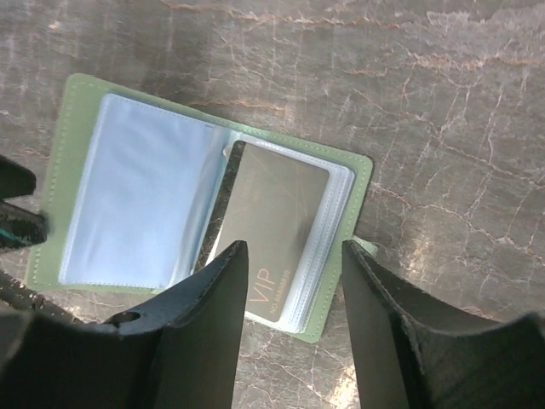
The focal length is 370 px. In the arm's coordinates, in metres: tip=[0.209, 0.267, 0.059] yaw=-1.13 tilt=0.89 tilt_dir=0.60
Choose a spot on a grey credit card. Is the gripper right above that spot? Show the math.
Grey credit card: at (278, 191)
Where the gripper would land: (312, 237)
Offset right in the image ≈ -0.018 m
Offset up in the image ≈ 0.024 m
Image right, in the arm's axes = (cos(yaw), sin(yaw)) = (cos(-1.13), sin(-1.13)) = (0.427, -0.904)
Image up, in the arm's axes = (-sin(yaw), cos(yaw)) = (0.904, 0.427)
Move = offset right × image right + offset up × image up = -0.018 × (0.427, -0.904) + 0.024 × (0.904, 0.427) = (0.014, 0.027) m
Goal = tip + move = (0.209, 0.267) + (0.014, 0.027) = (0.223, 0.294) m
Length of the move = √(0.014² + 0.027²) = 0.030 m
Lined up (within 0.02 m)? 0.030 ≥ 0.02, so no
